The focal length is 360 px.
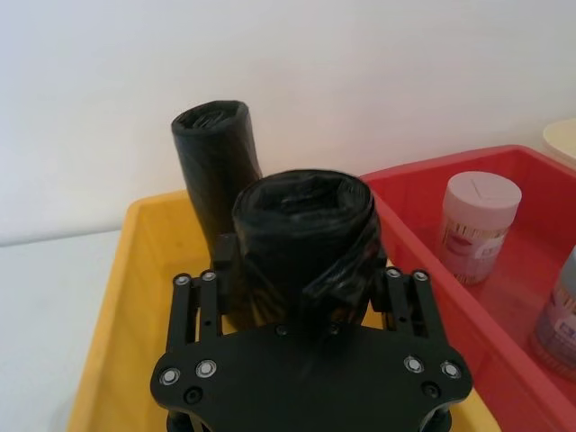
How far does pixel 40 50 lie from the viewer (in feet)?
0.974

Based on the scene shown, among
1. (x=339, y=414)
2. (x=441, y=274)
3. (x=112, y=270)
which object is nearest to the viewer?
(x=339, y=414)

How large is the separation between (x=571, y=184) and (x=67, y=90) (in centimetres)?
44.6

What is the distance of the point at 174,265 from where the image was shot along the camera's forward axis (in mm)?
354

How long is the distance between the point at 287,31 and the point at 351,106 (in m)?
0.093

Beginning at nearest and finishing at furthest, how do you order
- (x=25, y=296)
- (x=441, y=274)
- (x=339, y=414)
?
(x=339, y=414) → (x=441, y=274) → (x=25, y=296)

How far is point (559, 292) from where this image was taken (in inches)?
8.70

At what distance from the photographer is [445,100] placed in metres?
0.361

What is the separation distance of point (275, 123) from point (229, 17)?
99mm

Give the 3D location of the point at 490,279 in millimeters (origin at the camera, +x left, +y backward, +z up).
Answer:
(-182, -315, -56)

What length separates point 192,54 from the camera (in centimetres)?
30.6

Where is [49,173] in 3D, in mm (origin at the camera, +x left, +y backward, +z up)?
(245, -362, 45)

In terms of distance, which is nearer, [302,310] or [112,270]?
[302,310]

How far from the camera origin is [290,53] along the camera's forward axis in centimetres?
30.7

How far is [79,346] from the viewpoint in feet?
0.955

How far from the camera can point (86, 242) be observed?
39.9cm

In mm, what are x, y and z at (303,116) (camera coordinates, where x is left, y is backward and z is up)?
(-16, -342, 97)

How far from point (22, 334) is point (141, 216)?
0.465 feet

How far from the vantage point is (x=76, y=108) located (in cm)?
32.7

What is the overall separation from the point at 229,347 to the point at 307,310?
1.19 inches

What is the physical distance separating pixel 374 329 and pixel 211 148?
0.390ft

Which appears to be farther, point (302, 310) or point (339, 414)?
point (302, 310)

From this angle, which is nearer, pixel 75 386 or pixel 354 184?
pixel 354 184
